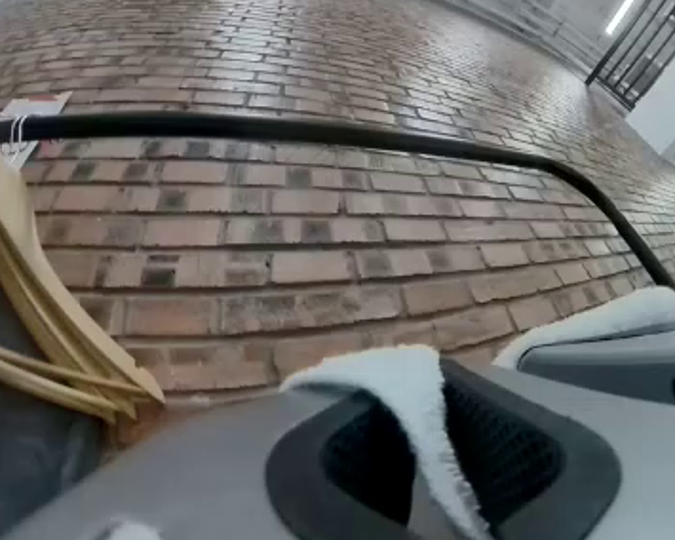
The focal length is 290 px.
Guess how far the surface at x=497, y=310 is from the lens. [mm] Roughly is fine. Just the number.
428
Find the distance between the surface at x=645, y=170 and the camera. [mm] Roughly is fine. Just the number.
1128
In terms of depth, which comes first from the camera: the surface at x=626, y=84 or the surface at x=424, y=107?
surface at x=424, y=107
Which is closer to the camera if you compare the surface at x=548, y=240 and the surface at x=248, y=240?
surface at x=248, y=240
Camera-to-surface at x=624, y=147 range? [mm] Roughly is fine. Just the number.
1226
